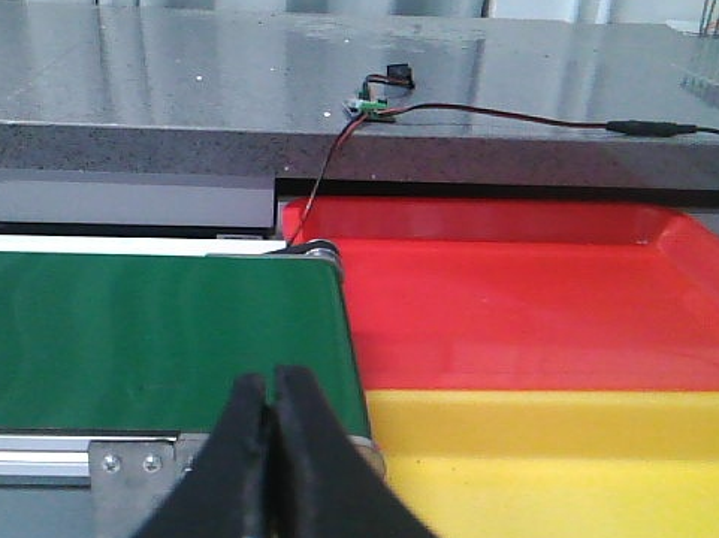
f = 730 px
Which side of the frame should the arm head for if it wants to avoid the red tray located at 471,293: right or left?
left
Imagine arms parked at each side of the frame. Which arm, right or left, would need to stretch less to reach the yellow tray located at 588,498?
right
